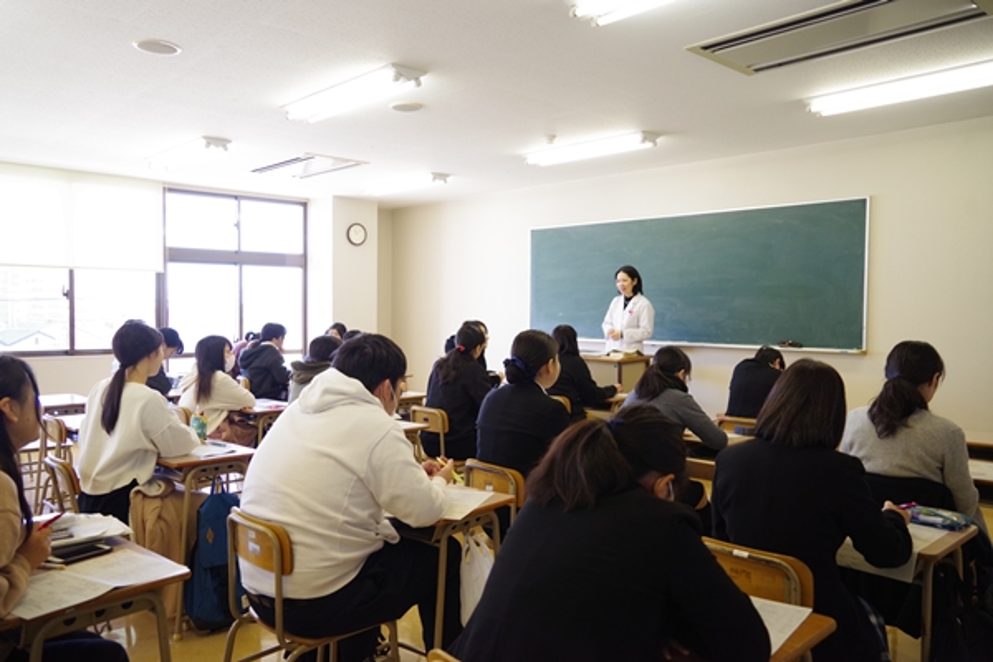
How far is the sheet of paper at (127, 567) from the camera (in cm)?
182.0
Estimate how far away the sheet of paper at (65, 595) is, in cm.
168.6
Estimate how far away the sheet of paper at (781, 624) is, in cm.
155.0
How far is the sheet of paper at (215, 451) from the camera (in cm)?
335.2
